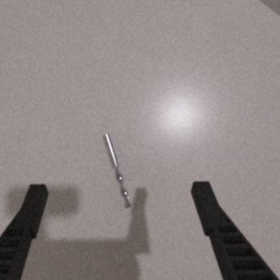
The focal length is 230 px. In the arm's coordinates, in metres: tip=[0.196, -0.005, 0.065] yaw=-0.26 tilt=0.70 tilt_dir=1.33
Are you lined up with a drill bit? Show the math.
Drill bit: pixel (116, 168)
Spot straight below the gripper: (121, 172)
Offset right in the picture ≈ -0.005 m
Offset up in the picture ≈ 0.005 m
Picture right, in the arm's axes = (cos(yaw), sin(yaw)) = (cos(-0.26), sin(-0.26)) = (0.966, -0.257)
Picture up, in the arm's axes = (-sin(yaw), cos(yaw)) = (0.257, 0.966)
Move = offset right × picture right + offset up × picture up = -0.005 × (0.966, -0.257) + 0.005 × (0.257, 0.966) = (-0.004, 0.006) m
Goal = tip + move = (0.196, -0.005) + (-0.004, 0.006) = (0.192, 0.001) m
Length of the move = √((-0.004)² + 0.006²) = 0.007 m
Lined up (within 0.02 m)? 0.007 < 0.02, so yes
